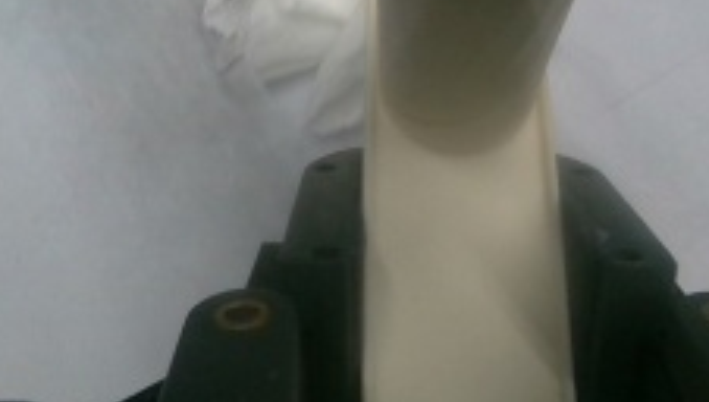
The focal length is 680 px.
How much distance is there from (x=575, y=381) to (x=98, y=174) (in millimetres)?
151

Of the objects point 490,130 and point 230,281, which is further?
point 230,281

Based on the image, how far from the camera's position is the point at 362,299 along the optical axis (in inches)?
3.42

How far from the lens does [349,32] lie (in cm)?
21.9

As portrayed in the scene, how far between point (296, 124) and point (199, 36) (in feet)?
0.138

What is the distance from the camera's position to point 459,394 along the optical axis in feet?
0.266

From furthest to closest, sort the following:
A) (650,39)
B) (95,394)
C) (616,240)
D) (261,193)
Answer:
(650,39) → (261,193) → (95,394) → (616,240)

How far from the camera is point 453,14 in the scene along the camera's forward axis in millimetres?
79

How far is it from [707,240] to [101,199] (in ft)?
0.595

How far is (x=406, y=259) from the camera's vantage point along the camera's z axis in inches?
3.54

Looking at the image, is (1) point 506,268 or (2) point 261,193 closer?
(1) point 506,268

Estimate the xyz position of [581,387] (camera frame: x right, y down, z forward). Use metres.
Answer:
(0.027, 0.022, 0.081)

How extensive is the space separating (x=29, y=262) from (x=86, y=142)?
1.43 inches

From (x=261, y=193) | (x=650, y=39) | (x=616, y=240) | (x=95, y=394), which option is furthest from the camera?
(x=650, y=39)

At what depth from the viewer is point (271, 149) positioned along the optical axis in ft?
0.663

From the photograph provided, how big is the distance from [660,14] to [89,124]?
0.644 ft

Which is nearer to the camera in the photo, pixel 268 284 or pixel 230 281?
pixel 268 284

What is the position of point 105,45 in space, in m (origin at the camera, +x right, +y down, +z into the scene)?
(-0.075, -0.047, 0.208)

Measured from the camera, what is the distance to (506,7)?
76mm

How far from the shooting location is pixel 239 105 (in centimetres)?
20.6

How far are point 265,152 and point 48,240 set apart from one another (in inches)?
2.46

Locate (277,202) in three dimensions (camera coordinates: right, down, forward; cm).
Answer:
(-2.2, 0.0, 19.6)

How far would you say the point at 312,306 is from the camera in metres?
0.080
